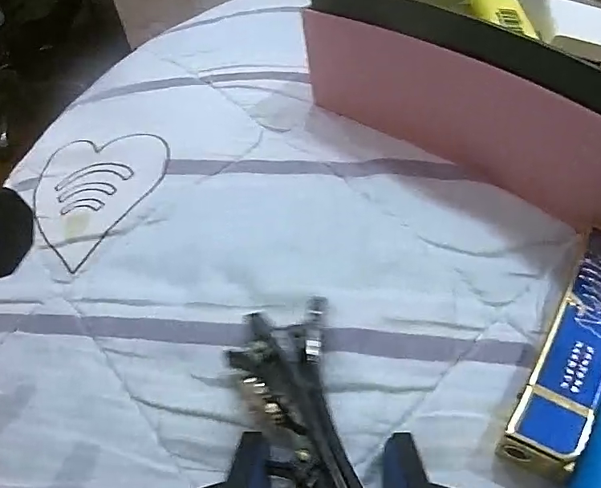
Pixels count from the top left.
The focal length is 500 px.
Q: Looking at this photo, what's the depth of the spot at (174, 209)? Give it in mm. A rough figure will do.
A: 174 mm.
Q: Looking at this photo, what's the depth of the spot at (93, 33)? Give it in mm. A rough figure will do.
A: 1556 mm.
Q: Looking at this photo, what's the depth of the spot at (244, 387)? Give it in mm. A rough figure will do.
A: 129 mm.
Q: Looking at this photo, what's the depth of the spot at (436, 479)? Give it in mm. A rough figure will do.
A: 109 mm.
